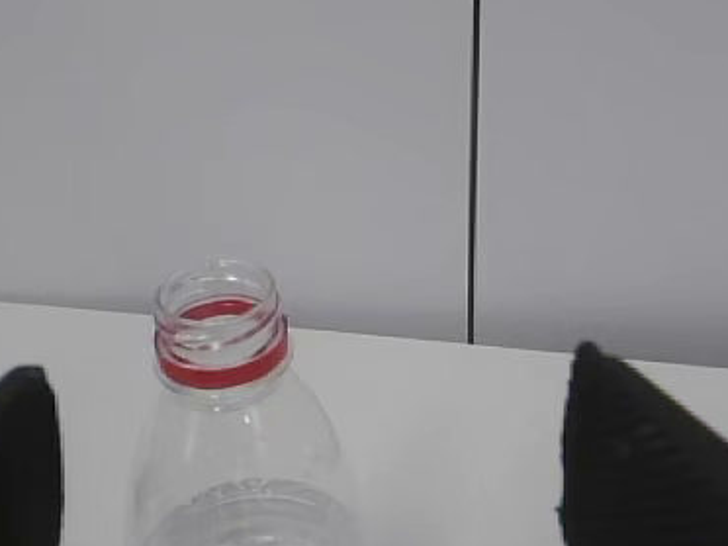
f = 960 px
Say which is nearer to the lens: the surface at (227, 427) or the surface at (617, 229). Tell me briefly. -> The closer one is the surface at (227, 427).
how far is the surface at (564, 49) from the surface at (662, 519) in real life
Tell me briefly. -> Approximately 440 mm.
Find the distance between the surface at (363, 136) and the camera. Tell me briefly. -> 552 mm.
